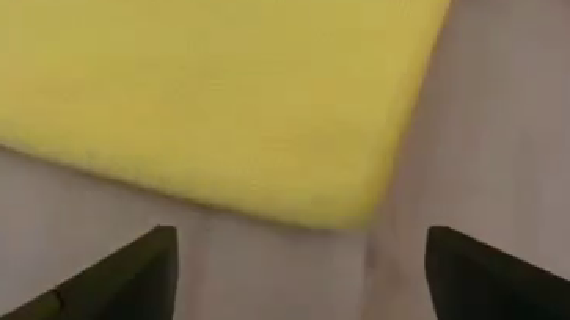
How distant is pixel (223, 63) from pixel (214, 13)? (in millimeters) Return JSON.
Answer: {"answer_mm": 17}
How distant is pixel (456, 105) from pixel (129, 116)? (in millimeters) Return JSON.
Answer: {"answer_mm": 106}
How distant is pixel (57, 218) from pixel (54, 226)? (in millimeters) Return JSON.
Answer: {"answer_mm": 2}
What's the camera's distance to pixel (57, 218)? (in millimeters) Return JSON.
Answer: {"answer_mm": 141}
